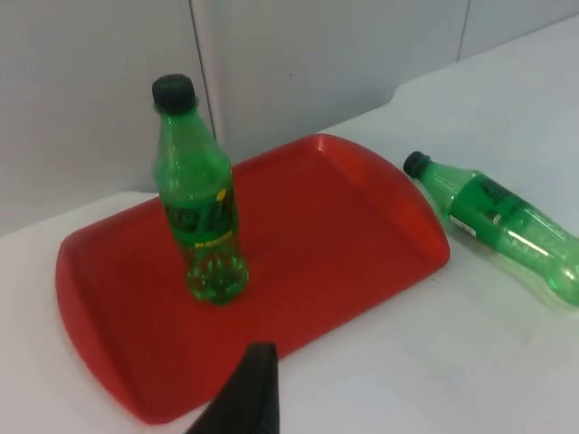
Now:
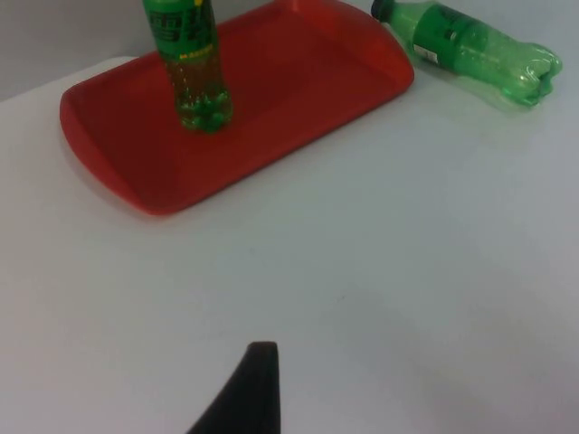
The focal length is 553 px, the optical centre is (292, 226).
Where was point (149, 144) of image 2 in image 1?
[153, 316]
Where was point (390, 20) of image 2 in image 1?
[423, 178]
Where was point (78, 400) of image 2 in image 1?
out of view
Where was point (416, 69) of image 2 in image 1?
[450, 240]
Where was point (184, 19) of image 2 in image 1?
[203, 214]
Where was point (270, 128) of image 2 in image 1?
[288, 305]
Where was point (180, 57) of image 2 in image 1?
[195, 245]
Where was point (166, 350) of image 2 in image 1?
out of view
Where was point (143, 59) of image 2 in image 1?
[154, 202]
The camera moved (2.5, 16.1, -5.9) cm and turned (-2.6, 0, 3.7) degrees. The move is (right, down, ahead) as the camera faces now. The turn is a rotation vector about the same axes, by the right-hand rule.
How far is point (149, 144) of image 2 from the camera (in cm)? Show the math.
Match in image 1: (153, 316)
Lens distortion: small
With the camera's turn undone = (153, 316) rotated by (2.6, 0, -3.7) degrees = (159, 299)
Shift in y = 299 - 144 = 155 px
Pixels from centre = 299 - 226 = 73 px
Depth = (focal length * move down - pixels from centre * move ahead) / shift = (553 * 16.1 - 73 * (-5.9)) / 155 = (8903.3 - (-430.7)) / 155 = 9334 / 155 = 60.2 cm
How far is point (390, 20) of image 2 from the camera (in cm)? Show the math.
Match in image 1: (423, 178)
Lens distortion: small
With the camera's turn undone = (423, 178) rotated by (2.6, 0, -3.7) degrees = (419, 144)
Shift in y = 144 - 20 = 124 px
Pixels from centre = 144 - 226 = -82 px
Depth = (focal length * move down - pixels from centre * move ahead) / shift = (553 * 16.1 - (-82) * (-5.9)) / 124 = (8903.3 - 483.8) / 124 = 8419.5 / 124 = 67.9 cm
